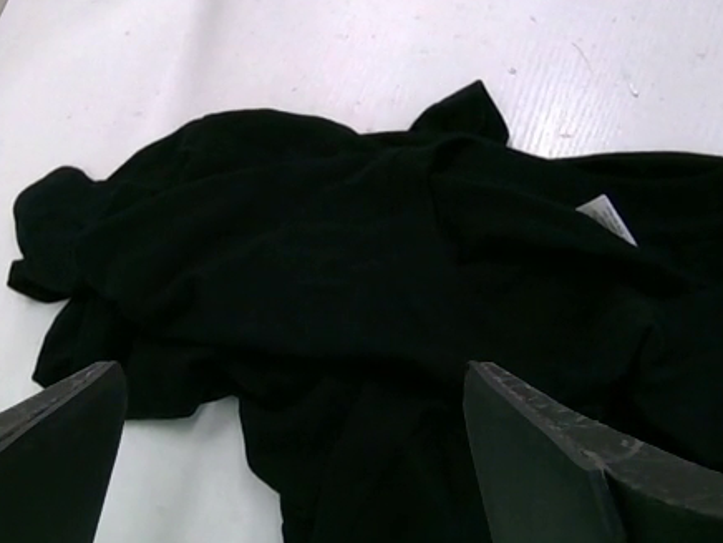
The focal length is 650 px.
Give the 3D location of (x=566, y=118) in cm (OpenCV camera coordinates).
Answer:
(10.3, -7.7, 34.0)

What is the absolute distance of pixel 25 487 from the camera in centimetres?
9.7

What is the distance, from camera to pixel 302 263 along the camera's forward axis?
0.298m

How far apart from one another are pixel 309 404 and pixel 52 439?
0.183 m

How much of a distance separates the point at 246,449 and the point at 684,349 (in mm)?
192

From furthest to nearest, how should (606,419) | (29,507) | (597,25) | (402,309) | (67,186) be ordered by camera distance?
(67,186) → (597,25) → (402,309) → (606,419) → (29,507)

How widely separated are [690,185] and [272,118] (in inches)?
8.49

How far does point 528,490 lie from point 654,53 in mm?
292

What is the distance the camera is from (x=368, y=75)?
0.391m

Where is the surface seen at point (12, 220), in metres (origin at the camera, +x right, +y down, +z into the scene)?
(-0.257, -0.038, 0.462)

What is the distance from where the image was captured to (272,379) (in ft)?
0.969

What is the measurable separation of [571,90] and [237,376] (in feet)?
0.728

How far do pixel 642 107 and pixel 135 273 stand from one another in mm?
260

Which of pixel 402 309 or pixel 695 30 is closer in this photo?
pixel 402 309

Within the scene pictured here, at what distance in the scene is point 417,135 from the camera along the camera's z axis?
34.5 centimetres

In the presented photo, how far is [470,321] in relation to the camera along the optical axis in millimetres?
272

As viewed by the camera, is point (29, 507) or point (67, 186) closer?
point (29, 507)

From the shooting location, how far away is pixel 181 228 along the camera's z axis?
0.320 meters

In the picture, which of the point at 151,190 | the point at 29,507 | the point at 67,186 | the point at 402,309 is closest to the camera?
the point at 29,507

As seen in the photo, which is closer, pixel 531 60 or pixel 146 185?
pixel 531 60

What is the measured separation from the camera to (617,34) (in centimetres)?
34.6

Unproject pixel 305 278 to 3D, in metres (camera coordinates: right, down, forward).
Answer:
(-0.025, 0.003, 0.291)

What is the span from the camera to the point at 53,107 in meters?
0.487
